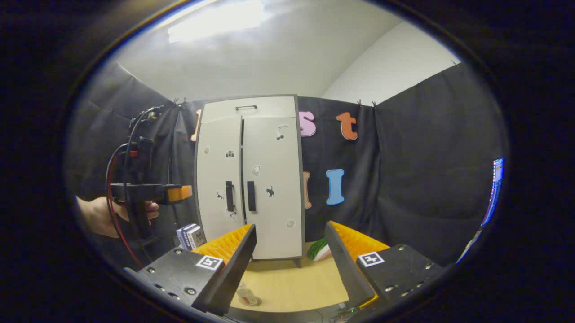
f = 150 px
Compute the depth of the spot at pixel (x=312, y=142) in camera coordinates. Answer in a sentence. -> The spot at pixel (x=312, y=142) lies at roughly 106.0 centimetres from the camera.
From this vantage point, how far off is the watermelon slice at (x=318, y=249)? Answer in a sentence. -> The watermelon slice at (x=318, y=249) sits 72.3 centimetres from the camera.
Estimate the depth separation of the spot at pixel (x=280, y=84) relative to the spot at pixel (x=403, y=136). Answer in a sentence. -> Along the depth axis, the spot at pixel (x=280, y=84) lies beyond the spot at pixel (x=403, y=136) by 139.1 centimetres.
